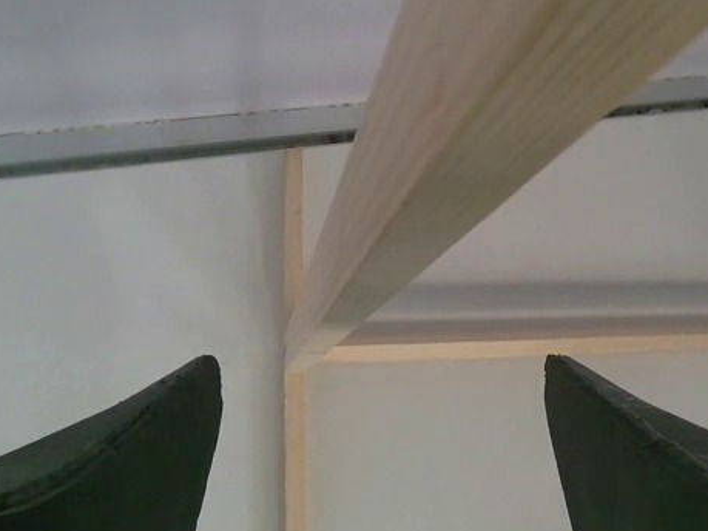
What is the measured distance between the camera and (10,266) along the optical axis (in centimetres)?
39.1

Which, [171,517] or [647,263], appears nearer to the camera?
[171,517]

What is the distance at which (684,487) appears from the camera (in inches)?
2.95

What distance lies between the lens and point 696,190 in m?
0.476

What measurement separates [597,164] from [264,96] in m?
0.260

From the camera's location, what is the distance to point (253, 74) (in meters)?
0.395

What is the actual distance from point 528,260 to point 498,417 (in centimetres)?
11.8

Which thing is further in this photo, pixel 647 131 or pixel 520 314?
pixel 647 131

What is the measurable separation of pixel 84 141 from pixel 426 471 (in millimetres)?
321

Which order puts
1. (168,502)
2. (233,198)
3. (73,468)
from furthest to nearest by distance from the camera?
(233,198) → (168,502) → (73,468)

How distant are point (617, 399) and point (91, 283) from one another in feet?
1.185

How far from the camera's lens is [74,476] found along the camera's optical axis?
8.1 centimetres

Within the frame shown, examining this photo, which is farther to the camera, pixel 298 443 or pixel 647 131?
pixel 647 131

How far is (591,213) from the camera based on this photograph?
1.501ft

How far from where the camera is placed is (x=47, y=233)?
0.399 meters

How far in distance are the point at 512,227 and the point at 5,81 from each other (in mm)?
338

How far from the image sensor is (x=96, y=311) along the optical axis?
1.284 ft

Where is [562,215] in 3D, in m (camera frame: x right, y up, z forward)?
(0.160, 0.038, 0.453)

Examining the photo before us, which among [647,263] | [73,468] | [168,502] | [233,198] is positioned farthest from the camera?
[647,263]

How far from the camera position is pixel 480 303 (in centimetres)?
42.8

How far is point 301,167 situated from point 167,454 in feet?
1.107

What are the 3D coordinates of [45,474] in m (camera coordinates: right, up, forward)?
(-0.040, -0.027, 0.079)

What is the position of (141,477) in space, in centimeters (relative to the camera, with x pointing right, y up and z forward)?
(-3.6, -3.6, 10.1)
